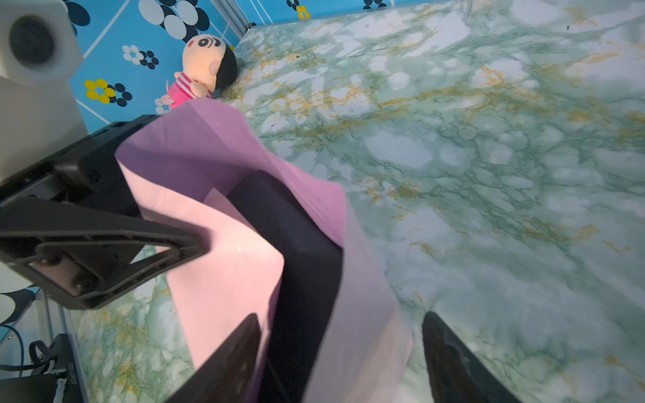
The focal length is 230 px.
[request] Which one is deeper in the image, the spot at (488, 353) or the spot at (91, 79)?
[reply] The spot at (91, 79) is the more distant one.
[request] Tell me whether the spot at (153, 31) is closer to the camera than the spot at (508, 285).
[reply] No
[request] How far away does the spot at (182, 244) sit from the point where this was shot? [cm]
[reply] It's roughly 12.6 cm from the lens.
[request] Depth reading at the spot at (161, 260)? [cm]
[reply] Estimated at 12.8 cm.
